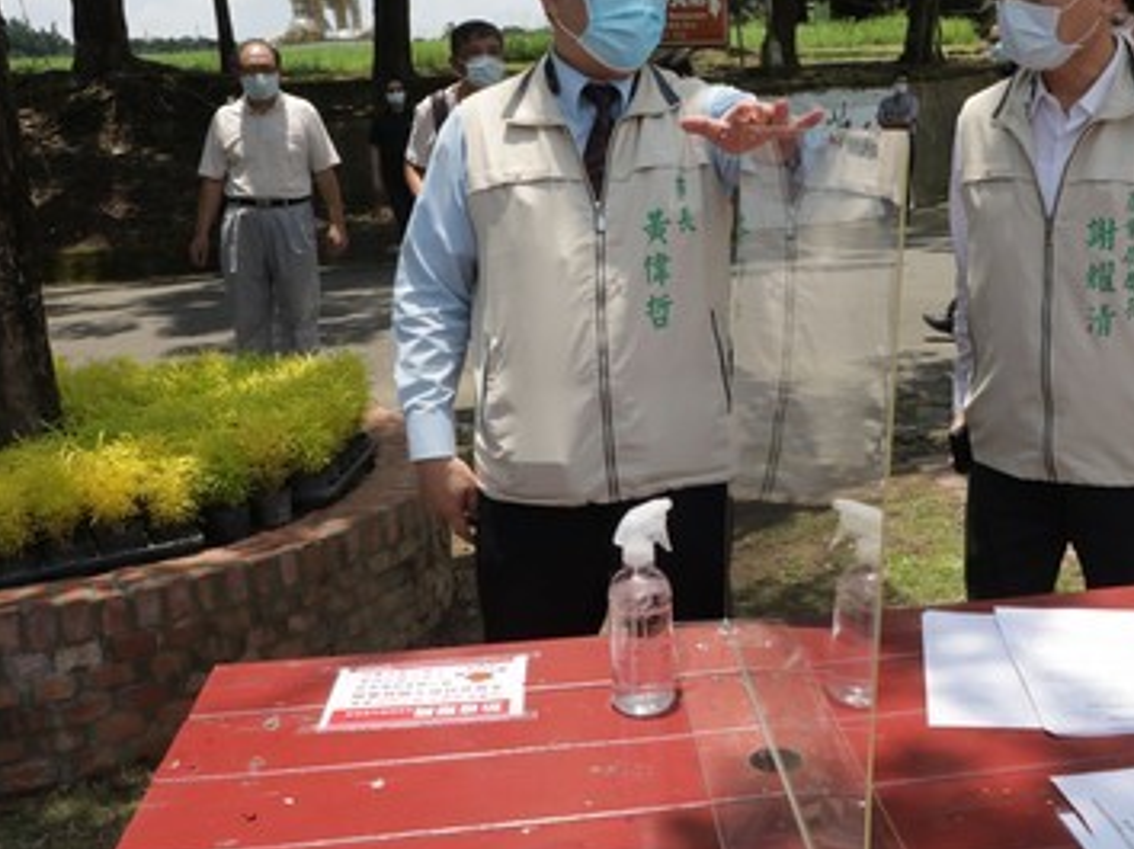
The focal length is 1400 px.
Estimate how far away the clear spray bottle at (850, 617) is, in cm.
143.4
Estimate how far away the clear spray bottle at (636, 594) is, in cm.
193.3
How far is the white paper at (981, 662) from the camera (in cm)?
194.0
